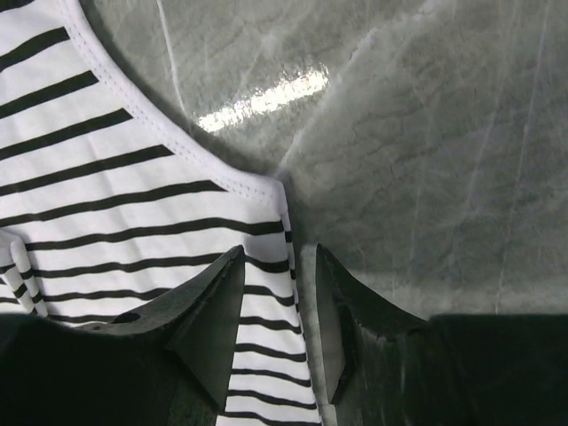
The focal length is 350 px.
**How far from the camera would you say the spot at [247, 114] is?
1) 3.3 inches
2) 5.3 inches**
2) 5.3 inches

**The spot at [484, 249] is how far from the camera?
1) 5.0 inches
2) 3.0 inches**
1) 5.0 inches

**The spot at [38, 399] closer than the spot at [244, 51]?
1) Yes
2) No**
1) Yes

**Taking 9 inches as the threshold, is the spot at [223, 122] beyond it from the camera?
1) No
2) Yes**
1) No

**Calculate the distance from the spot at [484, 249] to the spot at [320, 95].
1) 3.2 inches
2) 1.6 inches**
1) 3.2 inches

**What's the 3D distance the spot at [38, 399] to the spot at [223, 122]?
1) 4.6 inches
2) 37.0 inches
3) 9.3 inches
4) 18.5 inches**
1) 4.6 inches

